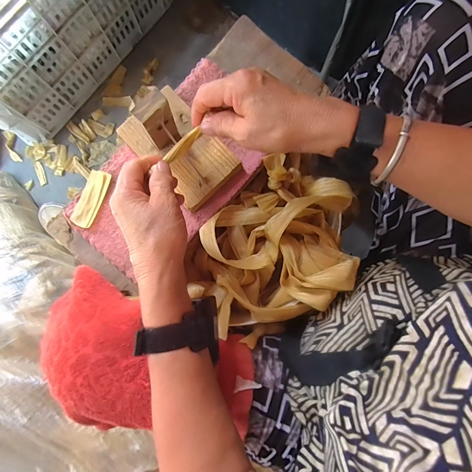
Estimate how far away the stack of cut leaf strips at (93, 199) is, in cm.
41.0
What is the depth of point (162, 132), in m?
0.310
